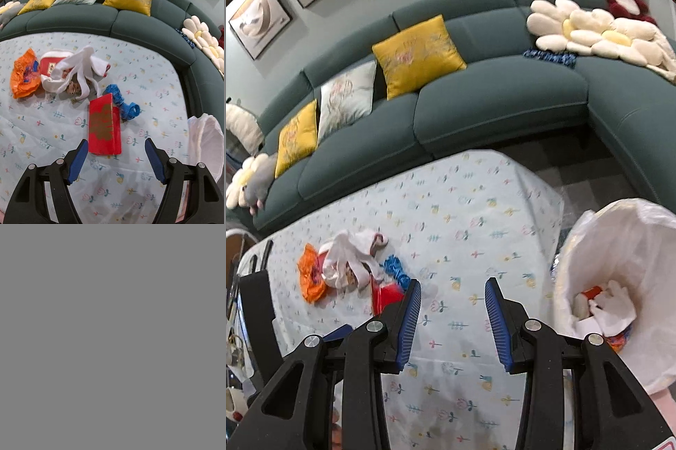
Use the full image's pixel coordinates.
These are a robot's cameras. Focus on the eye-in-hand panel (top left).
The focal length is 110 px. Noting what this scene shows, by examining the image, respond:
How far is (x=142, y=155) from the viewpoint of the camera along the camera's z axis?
18.2 cm

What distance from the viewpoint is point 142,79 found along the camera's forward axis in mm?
248

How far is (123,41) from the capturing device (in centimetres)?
29.6

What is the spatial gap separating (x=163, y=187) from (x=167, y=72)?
0.322 m

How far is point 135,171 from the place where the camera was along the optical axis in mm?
169

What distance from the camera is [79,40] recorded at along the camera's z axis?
0.260 m

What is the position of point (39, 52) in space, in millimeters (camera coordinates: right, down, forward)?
(-213, -172, 218)

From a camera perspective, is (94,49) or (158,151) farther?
(94,49)

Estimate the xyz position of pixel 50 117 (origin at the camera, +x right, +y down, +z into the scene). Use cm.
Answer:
(-11.2, 1.1, 17.2)

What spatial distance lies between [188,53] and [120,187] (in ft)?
3.085

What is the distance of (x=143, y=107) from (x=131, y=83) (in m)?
0.062

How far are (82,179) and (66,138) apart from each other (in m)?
0.076

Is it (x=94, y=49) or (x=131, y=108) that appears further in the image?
(x=94, y=49)

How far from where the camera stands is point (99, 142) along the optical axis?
0.502 feet

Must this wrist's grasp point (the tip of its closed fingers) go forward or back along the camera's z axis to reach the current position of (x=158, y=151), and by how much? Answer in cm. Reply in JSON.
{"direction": "back", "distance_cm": 4.3}

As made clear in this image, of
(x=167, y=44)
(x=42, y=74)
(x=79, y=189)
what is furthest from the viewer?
(x=167, y=44)

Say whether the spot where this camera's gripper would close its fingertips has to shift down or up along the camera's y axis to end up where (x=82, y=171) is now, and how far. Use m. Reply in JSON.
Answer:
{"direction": "down", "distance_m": 0.064}

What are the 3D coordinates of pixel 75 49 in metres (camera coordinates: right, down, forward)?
(-0.101, -0.170, 0.242)

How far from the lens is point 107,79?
226 mm

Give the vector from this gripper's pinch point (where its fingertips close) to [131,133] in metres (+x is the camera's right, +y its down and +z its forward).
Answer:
(0.033, 0.006, 0.063)

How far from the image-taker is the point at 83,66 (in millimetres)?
166

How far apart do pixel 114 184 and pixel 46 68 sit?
249 millimetres

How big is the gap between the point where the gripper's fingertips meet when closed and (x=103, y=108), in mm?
56

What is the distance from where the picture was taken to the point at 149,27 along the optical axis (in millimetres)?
526

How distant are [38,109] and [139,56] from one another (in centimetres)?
30.0

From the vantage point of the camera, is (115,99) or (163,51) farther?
(163,51)

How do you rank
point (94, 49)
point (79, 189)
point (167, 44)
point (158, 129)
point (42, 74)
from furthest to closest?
point (167, 44) > point (94, 49) > point (158, 129) > point (42, 74) > point (79, 189)
